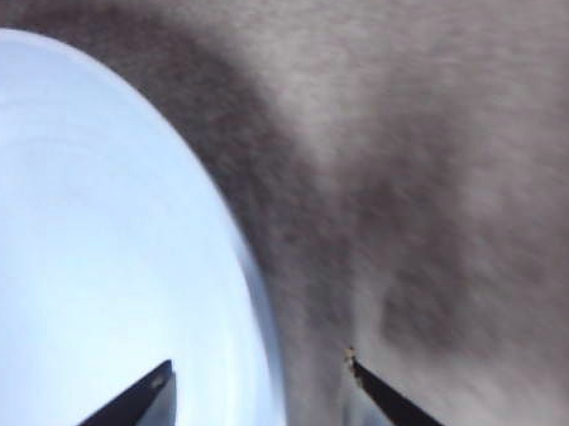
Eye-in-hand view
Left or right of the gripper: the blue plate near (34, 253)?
left
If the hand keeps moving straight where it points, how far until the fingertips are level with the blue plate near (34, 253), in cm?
8.5 centimetres
